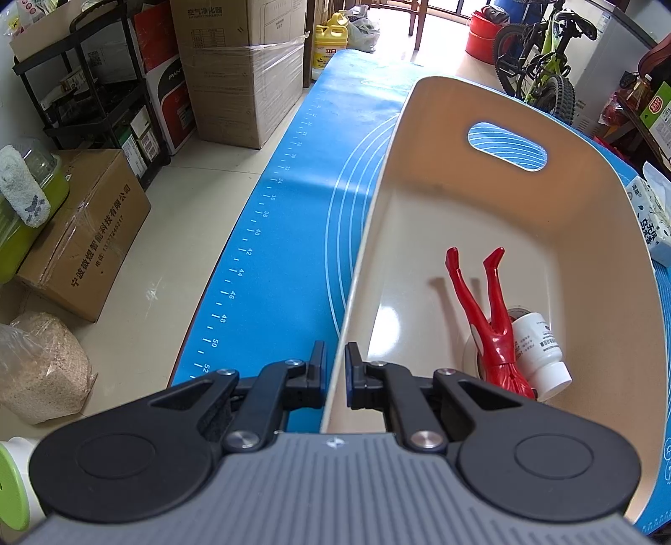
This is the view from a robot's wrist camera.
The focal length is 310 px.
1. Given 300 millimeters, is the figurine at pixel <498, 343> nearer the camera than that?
Yep
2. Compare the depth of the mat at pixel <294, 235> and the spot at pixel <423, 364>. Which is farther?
The mat at pixel <294, 235>, I'd say.
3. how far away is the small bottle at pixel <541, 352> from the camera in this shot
180 millimeters.
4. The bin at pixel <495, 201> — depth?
Roughly 282 millimeters from the viewpoint.
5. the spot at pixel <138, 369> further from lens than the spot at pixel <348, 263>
Yep
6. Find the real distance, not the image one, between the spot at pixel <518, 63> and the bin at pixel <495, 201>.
Approximately 892 millimeters.
